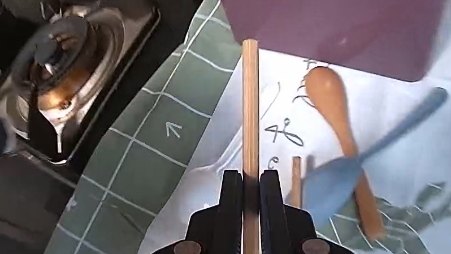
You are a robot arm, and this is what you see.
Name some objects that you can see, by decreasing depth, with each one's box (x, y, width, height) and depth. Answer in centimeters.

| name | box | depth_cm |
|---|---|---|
| wooden spoon | [305, 66, 80, 173] | 27.0 |
| blue spoon | [302, 88, 146, 136] | 21.3 |

